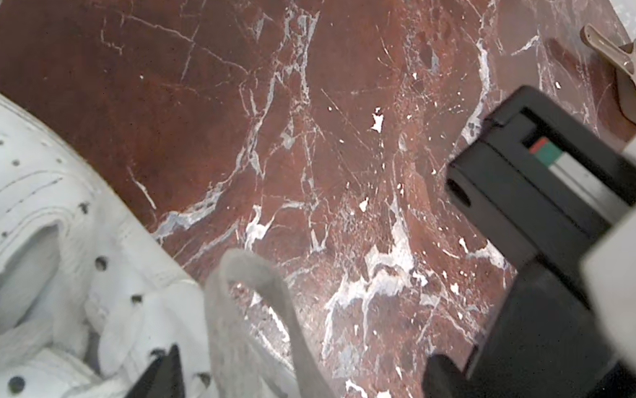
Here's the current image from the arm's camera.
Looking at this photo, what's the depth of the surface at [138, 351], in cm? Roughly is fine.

Depth: 13 cm.

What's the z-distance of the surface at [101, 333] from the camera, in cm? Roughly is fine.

I'd say 12 cm.

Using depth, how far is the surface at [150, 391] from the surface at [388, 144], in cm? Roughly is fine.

My estimate is 24 cm.

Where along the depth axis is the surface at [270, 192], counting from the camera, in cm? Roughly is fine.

Somewhere near 25 cm.

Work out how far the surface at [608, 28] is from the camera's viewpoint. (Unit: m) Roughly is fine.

It's about 0.54 m away.

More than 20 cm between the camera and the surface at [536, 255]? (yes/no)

No.

